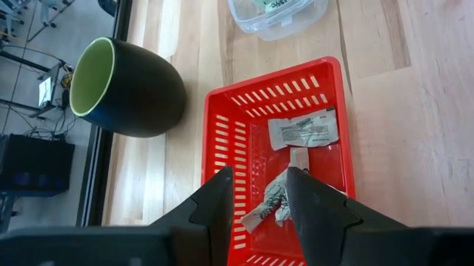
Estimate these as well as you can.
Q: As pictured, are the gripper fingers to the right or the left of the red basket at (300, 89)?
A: left
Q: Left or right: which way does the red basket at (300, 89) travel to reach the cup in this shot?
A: left
